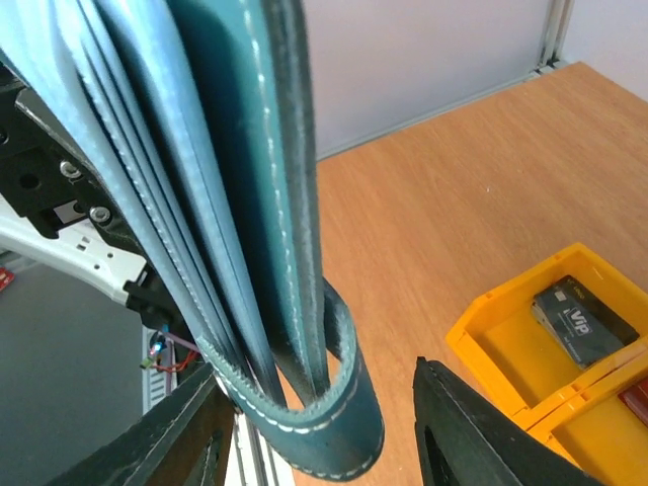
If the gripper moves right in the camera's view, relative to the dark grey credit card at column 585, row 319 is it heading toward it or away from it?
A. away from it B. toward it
B

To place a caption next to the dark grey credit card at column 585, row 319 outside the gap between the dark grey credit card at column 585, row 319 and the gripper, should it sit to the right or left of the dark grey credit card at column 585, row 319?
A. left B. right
B

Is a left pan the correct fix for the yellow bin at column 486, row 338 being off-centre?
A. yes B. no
B

